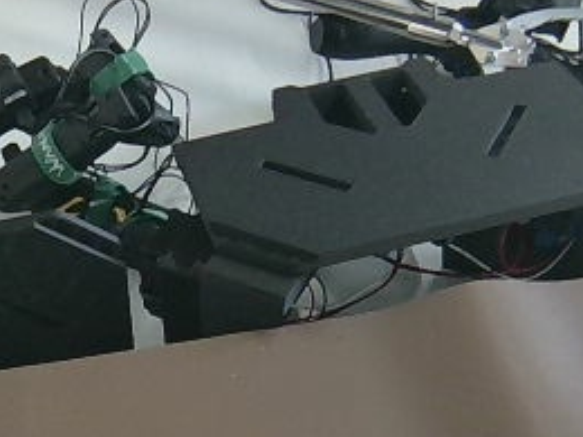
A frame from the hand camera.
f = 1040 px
What's the depth of pixel (187, 402) in this frame in cm?
51.0 cm

quick check: pixel (514, 10) or pixel (324, 137) closer to cam?
pixel (324, 137)

Give the depth of pixel (546, 72) relative to the camera. Give it in cm.
66.8 cm

Would you say pixel (442, 140) lies more than 100 cm from where the camera is? Return a boolean.
false

Pixel (245, 160) is how far from the camera in cm?
60.2 cm

Give the depth of pixel (312, 180) relative to the camera. Give it in cm.
59.0 cm

